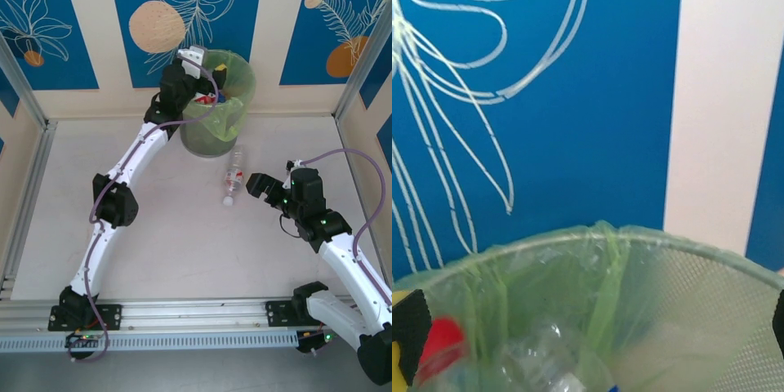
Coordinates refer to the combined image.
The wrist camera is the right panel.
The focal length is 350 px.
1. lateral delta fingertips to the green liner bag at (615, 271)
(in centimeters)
Right: 1.3 cm
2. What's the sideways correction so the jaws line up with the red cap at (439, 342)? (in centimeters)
Left: 9.2 cm
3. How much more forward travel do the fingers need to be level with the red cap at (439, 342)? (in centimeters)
About 7.3 cm
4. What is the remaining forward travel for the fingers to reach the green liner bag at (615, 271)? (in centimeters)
About 12.7 cm
